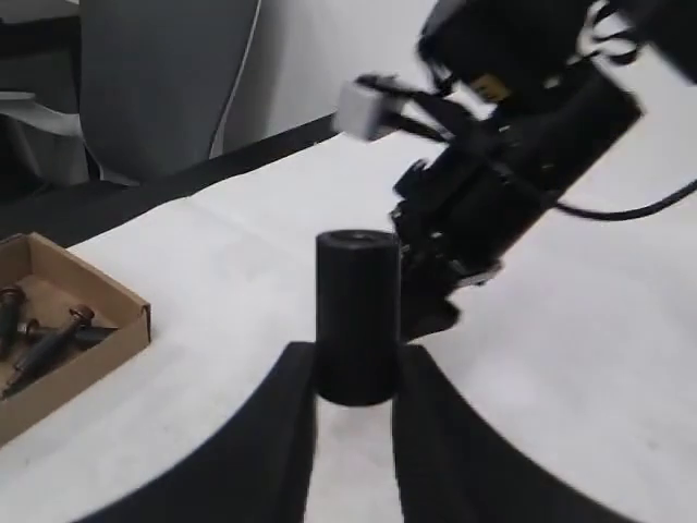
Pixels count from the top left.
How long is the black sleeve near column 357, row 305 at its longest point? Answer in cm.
~3.9 cm
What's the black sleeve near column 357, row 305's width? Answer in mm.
~19 mm
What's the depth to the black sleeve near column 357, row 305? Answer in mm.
~115 mm
